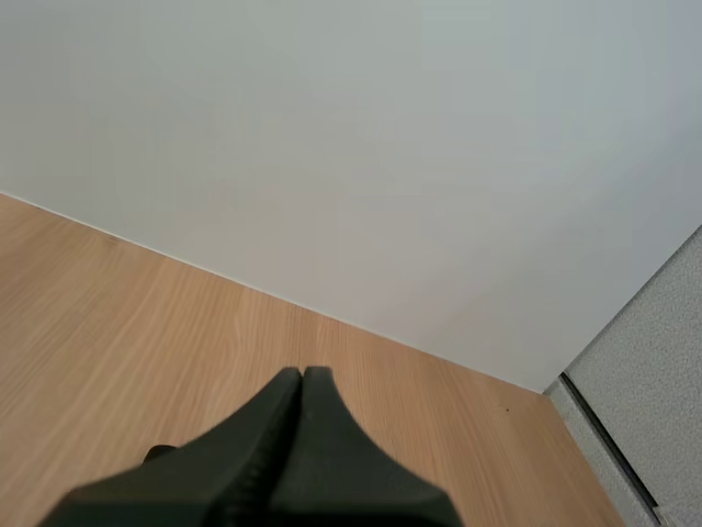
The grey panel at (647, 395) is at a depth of 43.1 centimeters.
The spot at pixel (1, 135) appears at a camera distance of 35.8 centimeters.
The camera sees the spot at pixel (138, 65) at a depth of 33.4 centimeters.
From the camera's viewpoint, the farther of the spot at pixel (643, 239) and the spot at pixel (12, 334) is the spot at pixel (643, 239).
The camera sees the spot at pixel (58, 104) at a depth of 34.7 centimeters.
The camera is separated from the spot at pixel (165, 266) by 41.1 centimeters.
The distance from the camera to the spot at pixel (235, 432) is 7.6 centimeters.
